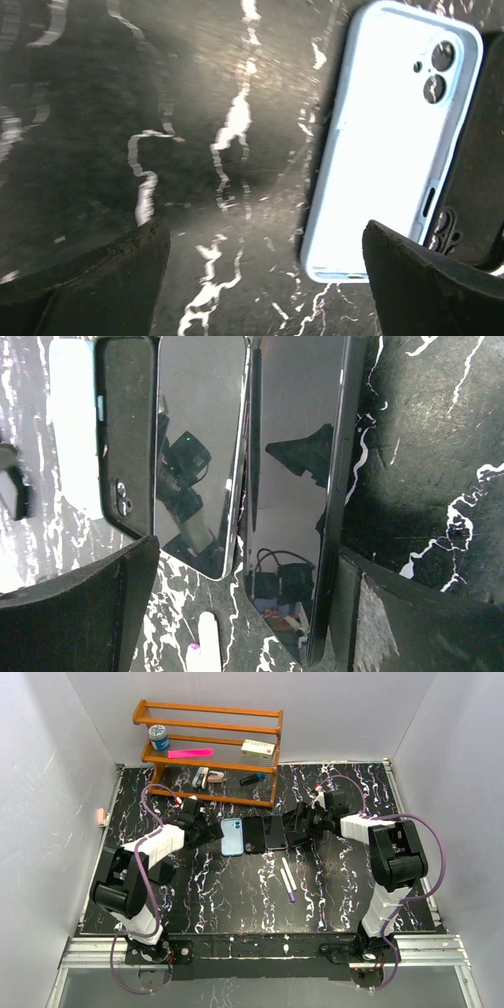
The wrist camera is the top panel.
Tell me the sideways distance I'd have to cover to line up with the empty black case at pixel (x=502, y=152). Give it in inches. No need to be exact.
right: 6 in
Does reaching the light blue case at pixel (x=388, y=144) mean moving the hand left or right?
right
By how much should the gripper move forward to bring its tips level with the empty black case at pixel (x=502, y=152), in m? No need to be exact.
0.07 m
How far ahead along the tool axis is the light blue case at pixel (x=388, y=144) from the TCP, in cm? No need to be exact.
6 cm
